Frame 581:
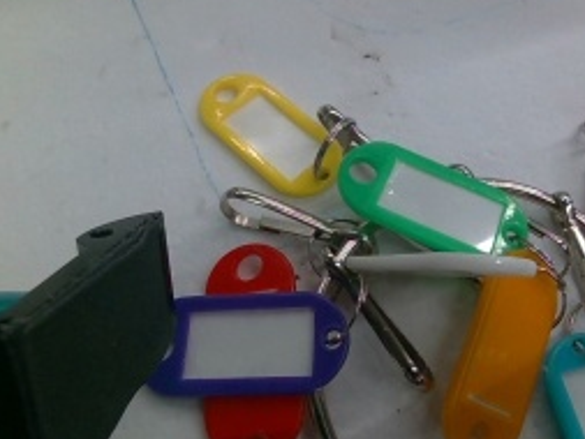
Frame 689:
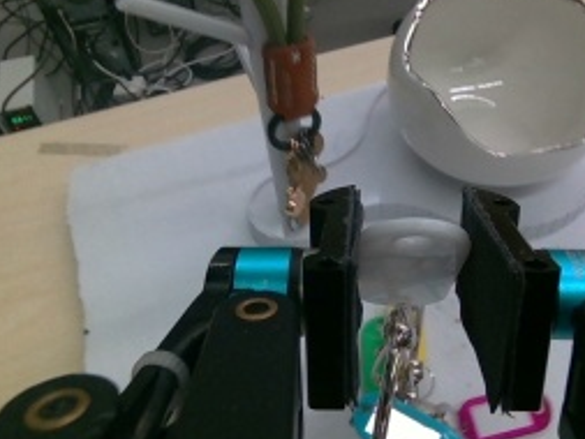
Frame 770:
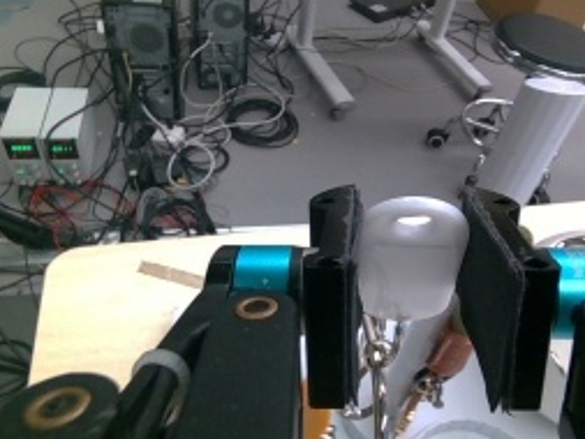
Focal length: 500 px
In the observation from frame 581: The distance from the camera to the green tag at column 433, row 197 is 11.6 centimetres.
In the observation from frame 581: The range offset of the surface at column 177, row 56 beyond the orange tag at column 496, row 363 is 5.5 centimetres.
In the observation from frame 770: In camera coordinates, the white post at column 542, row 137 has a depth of 15.5 centimetres.
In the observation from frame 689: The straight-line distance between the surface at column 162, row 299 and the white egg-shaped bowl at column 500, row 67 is 26.5 centimetres.
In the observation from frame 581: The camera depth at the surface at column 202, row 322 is 11.5 centimetres.
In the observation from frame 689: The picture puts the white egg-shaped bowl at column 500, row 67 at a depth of 32.7 centimetres.
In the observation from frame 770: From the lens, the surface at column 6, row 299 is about 111.0 centimetres away.
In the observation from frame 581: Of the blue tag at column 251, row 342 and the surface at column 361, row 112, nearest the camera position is the blue tag at column 251, row 342.
